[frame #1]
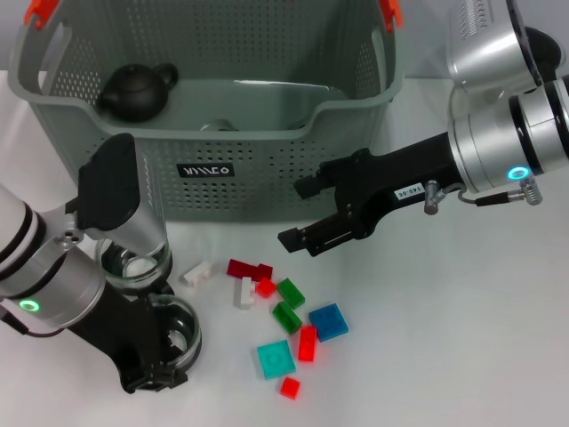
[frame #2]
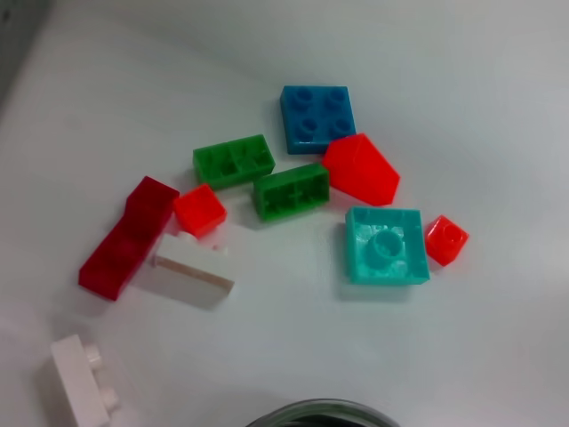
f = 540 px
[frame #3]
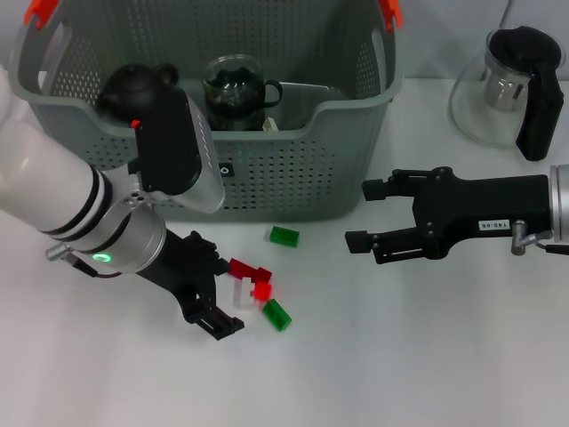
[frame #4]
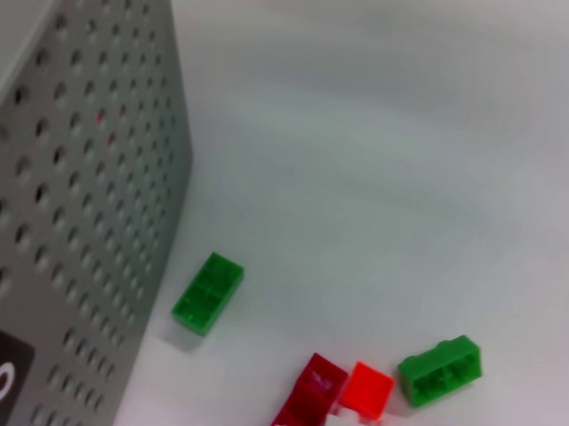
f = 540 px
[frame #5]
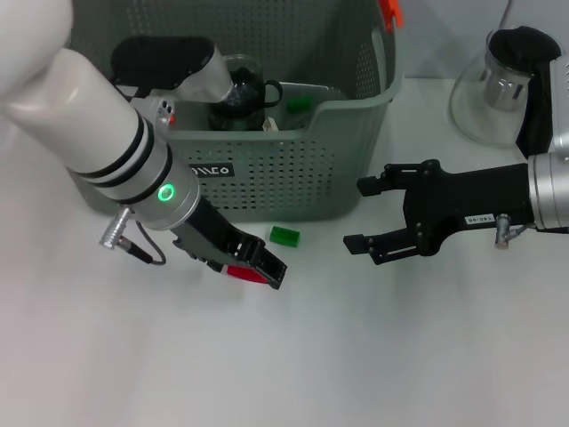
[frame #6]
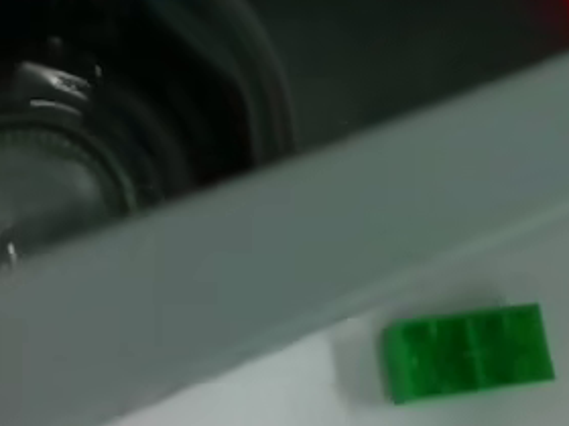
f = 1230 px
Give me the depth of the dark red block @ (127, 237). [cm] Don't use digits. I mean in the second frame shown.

twenty-one centimetres

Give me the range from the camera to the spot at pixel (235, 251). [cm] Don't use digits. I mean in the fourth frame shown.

twenty-four centimetres

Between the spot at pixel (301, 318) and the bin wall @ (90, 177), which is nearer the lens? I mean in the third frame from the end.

the bin wall @ (90, 177)

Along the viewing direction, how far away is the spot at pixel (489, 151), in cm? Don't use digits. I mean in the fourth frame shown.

twenty-seven centimetres

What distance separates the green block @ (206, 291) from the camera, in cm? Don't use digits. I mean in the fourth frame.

twenty-two centimetres

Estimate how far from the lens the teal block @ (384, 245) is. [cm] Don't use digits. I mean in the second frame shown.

twenty-three centimetres

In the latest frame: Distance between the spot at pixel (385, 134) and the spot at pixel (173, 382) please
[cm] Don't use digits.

two centimetres

